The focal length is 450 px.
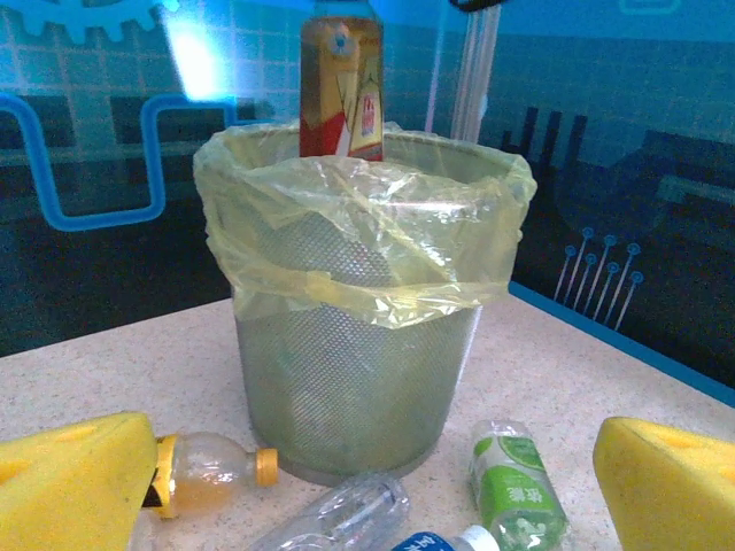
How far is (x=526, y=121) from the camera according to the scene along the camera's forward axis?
0.753 meters

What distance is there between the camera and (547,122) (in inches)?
28.54

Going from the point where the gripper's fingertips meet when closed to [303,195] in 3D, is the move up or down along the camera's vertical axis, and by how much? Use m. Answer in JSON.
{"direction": "up", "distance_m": 0.079}

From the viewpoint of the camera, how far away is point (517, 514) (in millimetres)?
335

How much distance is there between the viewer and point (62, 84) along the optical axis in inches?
18.34

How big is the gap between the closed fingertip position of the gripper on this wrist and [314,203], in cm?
17.8

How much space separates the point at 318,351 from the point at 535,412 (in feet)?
1.029

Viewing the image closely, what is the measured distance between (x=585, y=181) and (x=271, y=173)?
0.598 m

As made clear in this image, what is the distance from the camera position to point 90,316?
0.569 meters

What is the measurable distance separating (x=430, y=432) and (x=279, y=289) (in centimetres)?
22.0

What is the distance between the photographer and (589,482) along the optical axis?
0.430 metres

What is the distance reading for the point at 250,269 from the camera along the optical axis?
0.286m

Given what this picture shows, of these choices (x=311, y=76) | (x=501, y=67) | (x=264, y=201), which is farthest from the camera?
(x=501, y=67)

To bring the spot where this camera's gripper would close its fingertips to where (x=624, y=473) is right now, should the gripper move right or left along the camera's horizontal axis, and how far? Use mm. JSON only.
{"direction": "right", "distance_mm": 47}

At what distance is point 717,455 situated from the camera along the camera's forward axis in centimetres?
7.2

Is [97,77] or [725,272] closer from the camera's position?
[97,77]

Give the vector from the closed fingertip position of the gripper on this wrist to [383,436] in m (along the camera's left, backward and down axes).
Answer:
(-0.012, -0.284, 0.102)

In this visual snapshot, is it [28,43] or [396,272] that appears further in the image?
[28,43]

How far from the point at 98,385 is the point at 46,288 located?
13.8 centimetres

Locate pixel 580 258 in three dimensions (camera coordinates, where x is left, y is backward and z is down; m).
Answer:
(-0.350, -0.731, -0.026)

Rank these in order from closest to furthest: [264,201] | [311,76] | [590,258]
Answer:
[264,201] → [311,76] → [590,258]

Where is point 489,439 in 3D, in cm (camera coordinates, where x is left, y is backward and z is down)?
(-11.0, -40.0, 14.8)

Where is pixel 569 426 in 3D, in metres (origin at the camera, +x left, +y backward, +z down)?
(-0.226, -0.497, 0.170)

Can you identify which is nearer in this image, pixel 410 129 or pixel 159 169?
pixel 159 169

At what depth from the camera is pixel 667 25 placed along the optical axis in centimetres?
57.1

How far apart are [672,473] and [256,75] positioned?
24.58 inches

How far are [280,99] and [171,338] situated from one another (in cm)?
35.7
